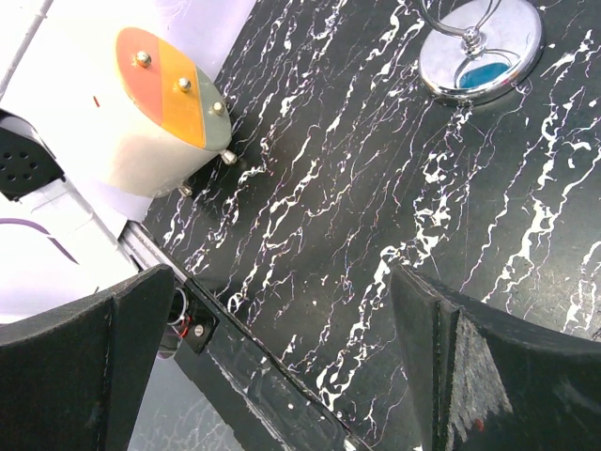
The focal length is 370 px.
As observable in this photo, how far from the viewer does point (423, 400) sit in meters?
0.114

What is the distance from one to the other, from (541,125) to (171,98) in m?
0.511

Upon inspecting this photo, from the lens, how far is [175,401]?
61.8cm

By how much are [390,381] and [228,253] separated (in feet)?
1.121

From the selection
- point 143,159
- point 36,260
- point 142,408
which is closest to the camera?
point 143,159

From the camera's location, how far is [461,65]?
0.457 metres

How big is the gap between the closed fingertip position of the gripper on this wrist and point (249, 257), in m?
0.465

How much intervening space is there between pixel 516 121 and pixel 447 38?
5.90 inches

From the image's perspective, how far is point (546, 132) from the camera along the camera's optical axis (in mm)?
399

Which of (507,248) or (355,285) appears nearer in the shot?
(507,248)

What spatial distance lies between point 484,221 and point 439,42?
0.814 feet

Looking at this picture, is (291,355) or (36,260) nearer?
(291,355)

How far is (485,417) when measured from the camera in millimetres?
78

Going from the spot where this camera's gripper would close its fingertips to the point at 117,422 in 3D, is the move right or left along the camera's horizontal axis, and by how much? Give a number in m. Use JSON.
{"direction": "left", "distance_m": 0.043}

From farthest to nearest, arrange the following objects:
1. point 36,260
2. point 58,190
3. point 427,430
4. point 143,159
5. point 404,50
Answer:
1. point 36,260
2. point 143,159
3. point 404,50
4. point 58,190
5. point 427,430

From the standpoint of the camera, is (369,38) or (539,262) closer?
(539,262)

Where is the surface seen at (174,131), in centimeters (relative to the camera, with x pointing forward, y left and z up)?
(55.8, 19.3, 14.8)

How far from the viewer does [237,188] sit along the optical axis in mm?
673

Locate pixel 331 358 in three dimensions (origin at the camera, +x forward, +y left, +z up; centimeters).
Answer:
(47.3, -3.8, -16.6)

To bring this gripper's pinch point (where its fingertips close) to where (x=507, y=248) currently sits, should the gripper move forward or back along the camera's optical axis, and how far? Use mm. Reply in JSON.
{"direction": "forward", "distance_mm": 240}

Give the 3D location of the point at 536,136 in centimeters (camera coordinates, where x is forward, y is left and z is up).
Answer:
(40.3, -26.0, 10.2)

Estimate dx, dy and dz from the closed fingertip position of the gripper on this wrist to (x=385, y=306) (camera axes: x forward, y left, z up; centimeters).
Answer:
(30.1, -11.1, -7.8)

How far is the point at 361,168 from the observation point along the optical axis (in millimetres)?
527

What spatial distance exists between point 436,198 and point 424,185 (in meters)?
0.024

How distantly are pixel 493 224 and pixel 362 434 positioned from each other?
0.921 feet

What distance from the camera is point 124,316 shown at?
10.4cm

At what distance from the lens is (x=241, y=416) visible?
0.529 meters
